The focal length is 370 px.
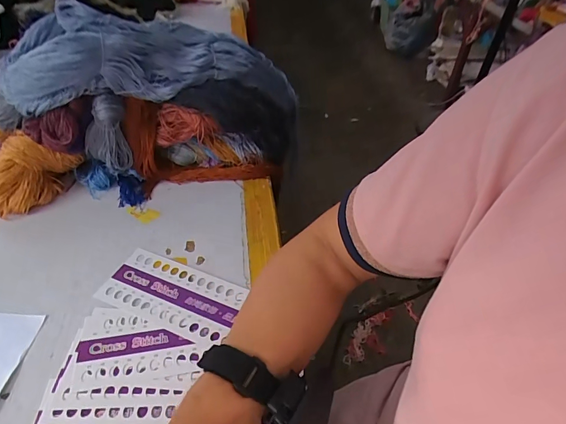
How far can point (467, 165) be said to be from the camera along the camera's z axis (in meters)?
0.23

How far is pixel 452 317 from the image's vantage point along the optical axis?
0.23 meters

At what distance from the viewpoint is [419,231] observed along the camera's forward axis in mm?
266

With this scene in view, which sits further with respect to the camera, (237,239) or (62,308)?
(237,239)

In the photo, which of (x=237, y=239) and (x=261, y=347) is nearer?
(x=261, y=347)

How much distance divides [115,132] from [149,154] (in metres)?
0.06

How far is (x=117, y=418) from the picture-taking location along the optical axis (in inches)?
13.47

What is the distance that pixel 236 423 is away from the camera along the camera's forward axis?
0.26 m

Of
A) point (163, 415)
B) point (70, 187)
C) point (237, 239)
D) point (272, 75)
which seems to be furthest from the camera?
point (272, 75)

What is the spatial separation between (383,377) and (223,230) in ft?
0.92

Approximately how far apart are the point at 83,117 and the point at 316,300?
1.403ft

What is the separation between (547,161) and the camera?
188mm

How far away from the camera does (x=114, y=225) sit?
53.3 centimetres

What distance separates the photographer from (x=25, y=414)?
344 millimetres

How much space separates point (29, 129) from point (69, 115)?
58mm

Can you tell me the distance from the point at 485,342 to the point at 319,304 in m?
0.14

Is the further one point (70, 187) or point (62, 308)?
point (70, 187)

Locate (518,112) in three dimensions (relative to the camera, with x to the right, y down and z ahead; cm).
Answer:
(12.4, -5.3, 20.3)

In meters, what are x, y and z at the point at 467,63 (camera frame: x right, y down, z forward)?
(1.111, -0.897, 2.292)

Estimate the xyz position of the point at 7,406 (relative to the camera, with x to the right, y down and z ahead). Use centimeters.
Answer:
(-26.6, 18.8, 34.9)

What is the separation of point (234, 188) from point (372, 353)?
0.75 metres

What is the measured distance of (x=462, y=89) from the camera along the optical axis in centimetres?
240.9

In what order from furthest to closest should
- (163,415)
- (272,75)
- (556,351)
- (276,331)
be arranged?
(272,75), (163,415), (276,331), (556,351)
